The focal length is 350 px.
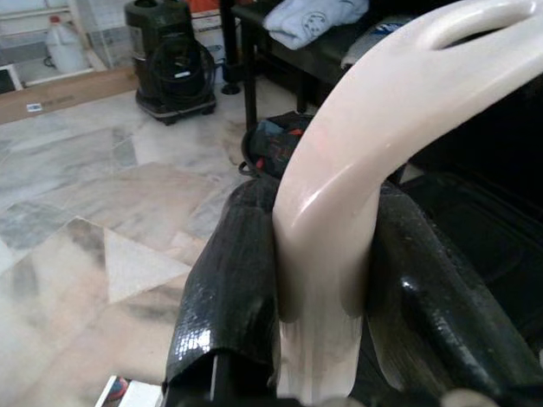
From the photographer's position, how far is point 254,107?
1251mm

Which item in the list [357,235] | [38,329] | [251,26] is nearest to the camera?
[357,235]

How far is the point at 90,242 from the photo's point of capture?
3.185 feet

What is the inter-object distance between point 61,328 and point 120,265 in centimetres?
19.1

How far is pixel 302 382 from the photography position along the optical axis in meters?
0.09

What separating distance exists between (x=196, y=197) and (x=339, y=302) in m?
1.05

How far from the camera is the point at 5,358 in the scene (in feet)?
2.52

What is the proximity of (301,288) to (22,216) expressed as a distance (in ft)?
4.01

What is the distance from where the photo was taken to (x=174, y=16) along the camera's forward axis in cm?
117.0

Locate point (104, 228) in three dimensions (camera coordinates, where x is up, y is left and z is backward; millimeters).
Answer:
(-71, 482, -1005)

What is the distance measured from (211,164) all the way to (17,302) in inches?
25.97

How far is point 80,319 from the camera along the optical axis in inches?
32.41

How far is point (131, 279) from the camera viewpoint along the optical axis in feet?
2.93

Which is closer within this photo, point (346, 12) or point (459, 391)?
point (459, 391)

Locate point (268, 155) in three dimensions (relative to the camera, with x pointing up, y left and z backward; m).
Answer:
(0.113, 0.006, -0.818)

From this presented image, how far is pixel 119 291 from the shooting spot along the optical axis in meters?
0.87

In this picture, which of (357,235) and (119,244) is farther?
(119,244)

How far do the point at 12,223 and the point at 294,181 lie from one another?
1.22 m

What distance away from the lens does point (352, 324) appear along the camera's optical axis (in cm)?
8.0

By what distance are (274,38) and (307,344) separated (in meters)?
0.91

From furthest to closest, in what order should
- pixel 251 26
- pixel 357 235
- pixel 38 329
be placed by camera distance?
pixel 251 26 → pixel 38 329 → pixel 357 235

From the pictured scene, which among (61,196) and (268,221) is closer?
(268,221)

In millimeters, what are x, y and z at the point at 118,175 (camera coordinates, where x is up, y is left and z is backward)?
(94, 512, -1164)
